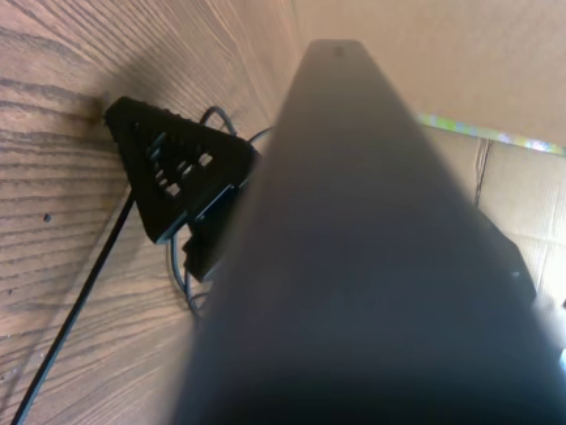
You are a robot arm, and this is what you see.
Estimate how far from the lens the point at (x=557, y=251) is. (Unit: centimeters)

97.2 cm.

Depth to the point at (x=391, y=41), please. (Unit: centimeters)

66.7 cm.

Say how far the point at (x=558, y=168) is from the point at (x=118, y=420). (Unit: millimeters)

1061 mm.

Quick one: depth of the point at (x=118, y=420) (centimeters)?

34.2 cm.

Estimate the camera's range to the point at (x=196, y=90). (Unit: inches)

13.9 in.

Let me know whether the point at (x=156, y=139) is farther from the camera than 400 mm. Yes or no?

No.

